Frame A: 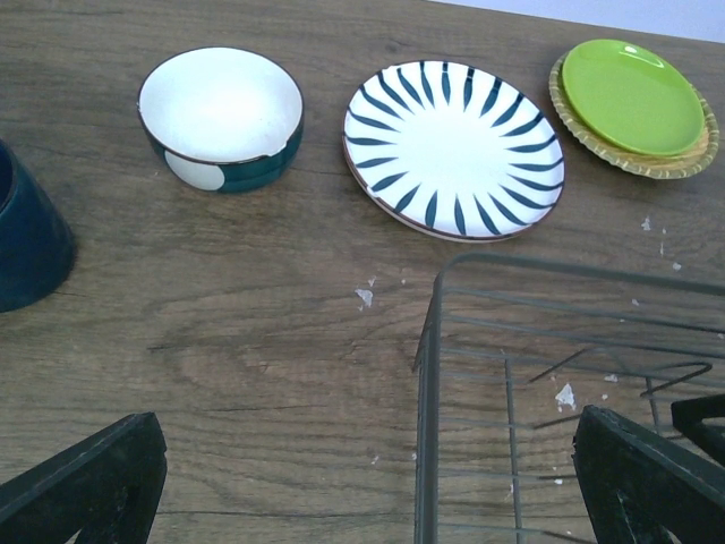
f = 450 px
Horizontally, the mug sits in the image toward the left.
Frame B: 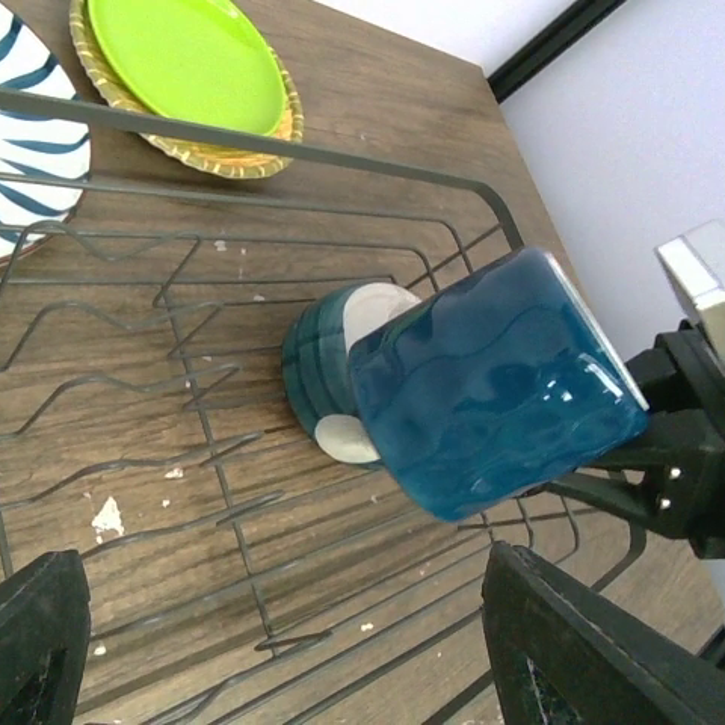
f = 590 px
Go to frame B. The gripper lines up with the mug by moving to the right.
